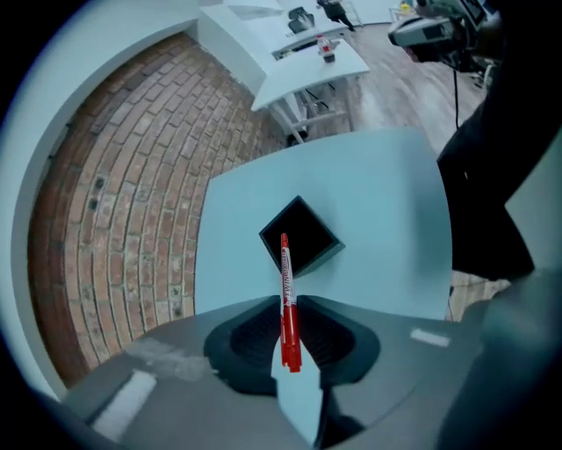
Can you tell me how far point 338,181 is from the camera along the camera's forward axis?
0.872ft

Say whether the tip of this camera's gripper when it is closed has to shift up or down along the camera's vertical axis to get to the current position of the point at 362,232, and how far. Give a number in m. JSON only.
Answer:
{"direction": "up", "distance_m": 0.046}

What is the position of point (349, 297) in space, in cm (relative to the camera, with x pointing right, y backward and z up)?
(12.5, -21.9, -13.0)

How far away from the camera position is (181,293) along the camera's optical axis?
1.430ft

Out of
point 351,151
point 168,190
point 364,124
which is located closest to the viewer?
point 351,151

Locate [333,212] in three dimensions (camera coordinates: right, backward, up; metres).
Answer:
(0.102, -0.262, 0.033)

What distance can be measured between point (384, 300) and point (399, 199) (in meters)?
0.187

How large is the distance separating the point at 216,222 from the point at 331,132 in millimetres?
1308

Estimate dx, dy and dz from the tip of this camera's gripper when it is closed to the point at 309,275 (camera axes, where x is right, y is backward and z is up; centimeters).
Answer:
(4.6, -15.5, -4.5)

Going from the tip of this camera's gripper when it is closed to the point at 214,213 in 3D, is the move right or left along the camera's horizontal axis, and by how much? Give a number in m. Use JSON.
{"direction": "left", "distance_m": 0.279}

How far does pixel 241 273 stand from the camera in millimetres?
359

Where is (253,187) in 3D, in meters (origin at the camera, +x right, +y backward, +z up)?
(-0.094, -0.394, 0.126)

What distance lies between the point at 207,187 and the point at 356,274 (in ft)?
2.174

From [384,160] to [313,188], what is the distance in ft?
0.552

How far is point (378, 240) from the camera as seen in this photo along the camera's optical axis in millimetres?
211

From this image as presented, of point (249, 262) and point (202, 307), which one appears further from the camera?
point (202, 307)

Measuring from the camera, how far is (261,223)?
352mm

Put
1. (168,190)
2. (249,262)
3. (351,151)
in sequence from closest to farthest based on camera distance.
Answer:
(351,151)
(249,262)
(168,190)

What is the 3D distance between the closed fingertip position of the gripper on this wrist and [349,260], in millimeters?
168

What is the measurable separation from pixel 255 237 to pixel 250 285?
0.427 ft

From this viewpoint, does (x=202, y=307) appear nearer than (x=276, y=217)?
No

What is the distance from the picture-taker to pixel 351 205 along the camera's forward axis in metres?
0.246

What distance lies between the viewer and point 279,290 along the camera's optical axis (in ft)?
0.961

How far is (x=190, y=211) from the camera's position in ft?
1.635

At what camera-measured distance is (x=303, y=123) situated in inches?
25.49

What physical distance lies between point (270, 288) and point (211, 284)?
0.272 m

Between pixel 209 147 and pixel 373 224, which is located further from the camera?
pixel 209 147
